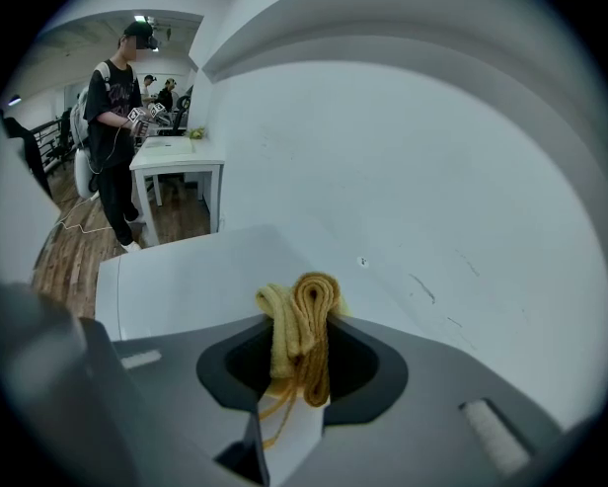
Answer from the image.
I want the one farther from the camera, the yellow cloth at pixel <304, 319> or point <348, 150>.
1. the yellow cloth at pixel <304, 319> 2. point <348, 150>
2.
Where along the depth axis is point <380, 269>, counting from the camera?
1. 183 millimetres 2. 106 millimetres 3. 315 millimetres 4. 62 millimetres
3.
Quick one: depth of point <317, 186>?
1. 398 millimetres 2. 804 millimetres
1.
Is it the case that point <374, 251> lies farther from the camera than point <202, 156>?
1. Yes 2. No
2.
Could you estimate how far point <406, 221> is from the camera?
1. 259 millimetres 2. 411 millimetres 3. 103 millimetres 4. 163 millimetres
1.
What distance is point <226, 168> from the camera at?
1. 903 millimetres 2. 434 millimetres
1.
